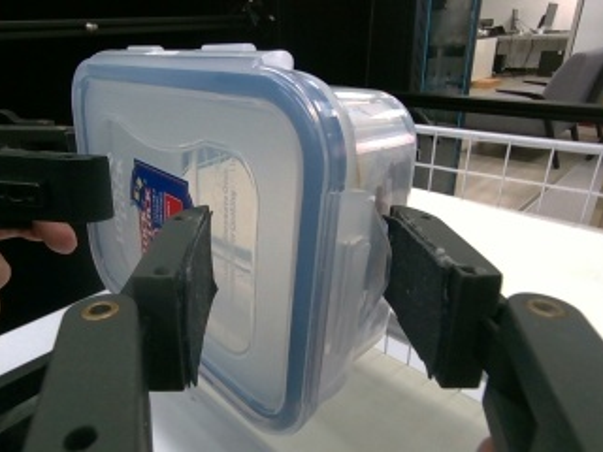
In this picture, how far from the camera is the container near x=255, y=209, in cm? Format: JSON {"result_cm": 9.7}
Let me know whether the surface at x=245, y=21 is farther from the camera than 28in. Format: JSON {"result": true}
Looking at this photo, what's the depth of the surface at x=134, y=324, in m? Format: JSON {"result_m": 0.063}
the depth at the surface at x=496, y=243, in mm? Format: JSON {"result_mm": 268}
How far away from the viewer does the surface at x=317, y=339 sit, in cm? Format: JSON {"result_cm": 9.6}
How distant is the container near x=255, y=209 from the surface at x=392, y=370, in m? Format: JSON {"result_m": 0.354}
